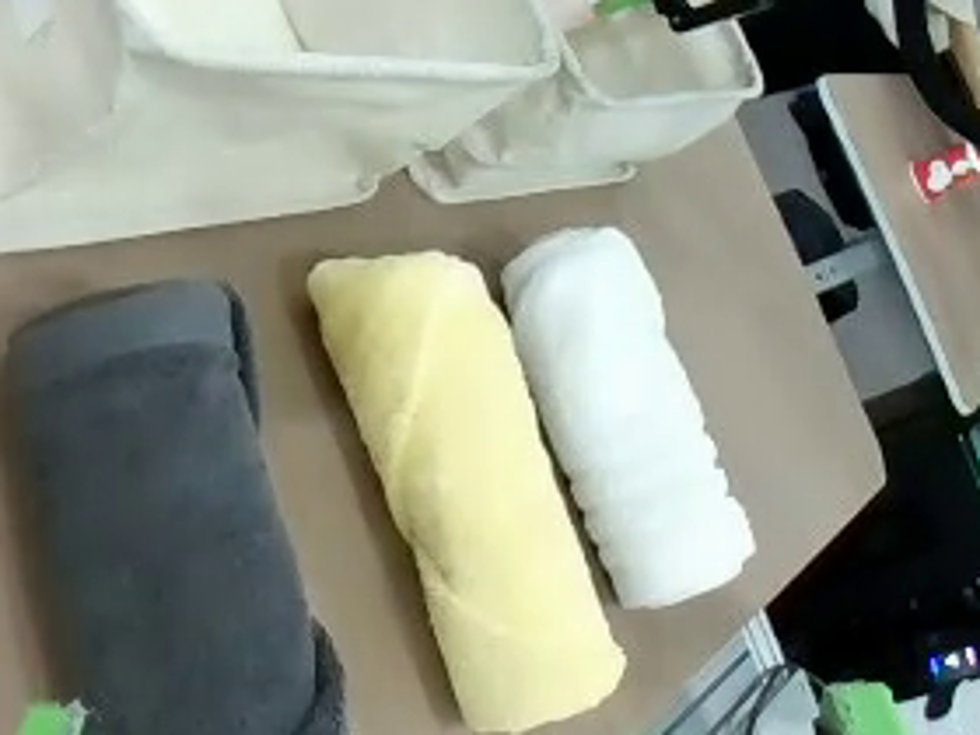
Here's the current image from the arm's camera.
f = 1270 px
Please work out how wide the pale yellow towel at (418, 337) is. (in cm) 7.1 cm
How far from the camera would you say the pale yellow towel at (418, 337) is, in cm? 54.6 cm
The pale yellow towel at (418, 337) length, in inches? 8.3 in
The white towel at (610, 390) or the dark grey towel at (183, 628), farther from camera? the white towel
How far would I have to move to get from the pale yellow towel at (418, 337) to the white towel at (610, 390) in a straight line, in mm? 155 mm
